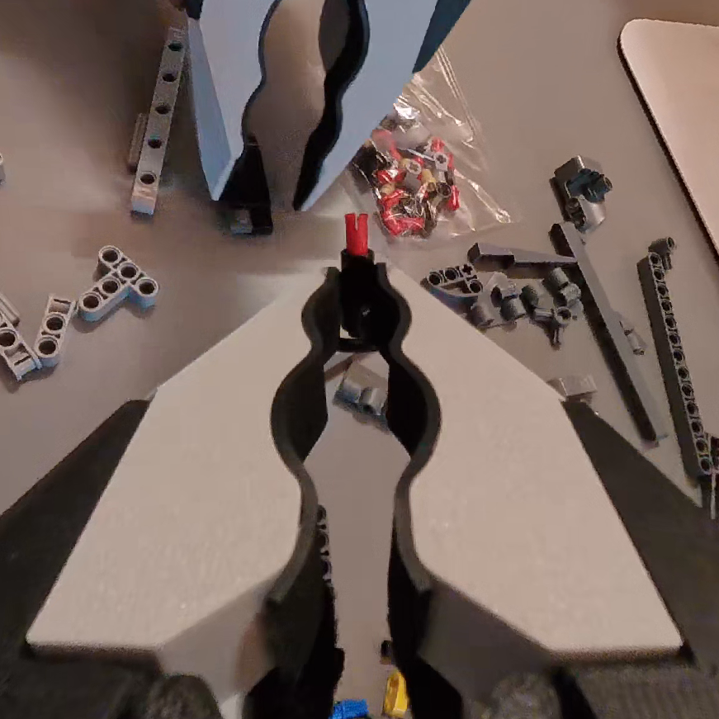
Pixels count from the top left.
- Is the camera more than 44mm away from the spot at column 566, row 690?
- yep
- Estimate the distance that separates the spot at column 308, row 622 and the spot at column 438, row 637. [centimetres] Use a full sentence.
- Measured in 3D, the distance from the spot at column 308, row 622 to the spot at column 438, row 637 is 1.5cm.
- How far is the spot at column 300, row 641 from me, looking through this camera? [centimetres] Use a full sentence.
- The z-distance from the camera to the spot at column 300, row 641 is 7.6cm.
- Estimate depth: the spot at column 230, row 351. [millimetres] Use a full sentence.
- From where the picture was taken, the spot at column 230, row 351 is about 104mm away.
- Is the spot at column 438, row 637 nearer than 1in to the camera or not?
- nope
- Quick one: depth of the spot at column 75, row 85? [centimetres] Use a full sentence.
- Along the camera's viewing axis, the spot at column 75, row 85 is 24.6cm out.
